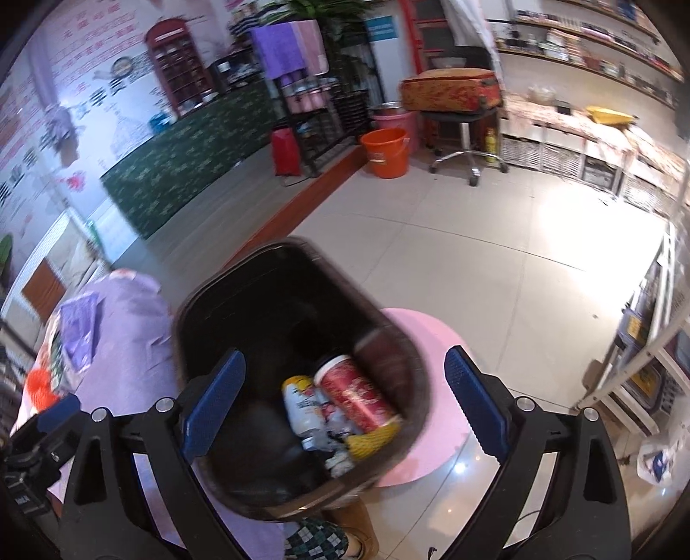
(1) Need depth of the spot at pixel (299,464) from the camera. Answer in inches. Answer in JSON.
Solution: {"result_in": 14.1}
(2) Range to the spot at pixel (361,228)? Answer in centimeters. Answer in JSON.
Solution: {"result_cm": 127.9}
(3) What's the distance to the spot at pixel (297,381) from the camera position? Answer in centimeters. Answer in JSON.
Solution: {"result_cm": 45.2}
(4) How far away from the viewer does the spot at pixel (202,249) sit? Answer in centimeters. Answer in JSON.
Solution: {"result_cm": 133.4}
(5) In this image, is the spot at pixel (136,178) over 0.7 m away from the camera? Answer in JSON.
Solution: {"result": true}
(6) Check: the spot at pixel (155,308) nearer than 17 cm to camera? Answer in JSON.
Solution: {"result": false}
